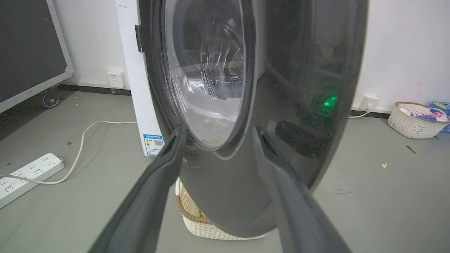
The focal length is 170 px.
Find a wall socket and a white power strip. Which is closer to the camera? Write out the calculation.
Wall socket: pixel (371, 100), depth: about 108.4 cm
White power strip: pixel (41, 169), depth: about 59.6 cm
Compare the depths: 59.6 < 108.4
Answer: white power strip
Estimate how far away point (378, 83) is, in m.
1.059
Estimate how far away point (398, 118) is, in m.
1.061
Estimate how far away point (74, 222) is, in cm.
48.9
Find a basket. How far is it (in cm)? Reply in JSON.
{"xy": [199, 226], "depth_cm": 41.1}
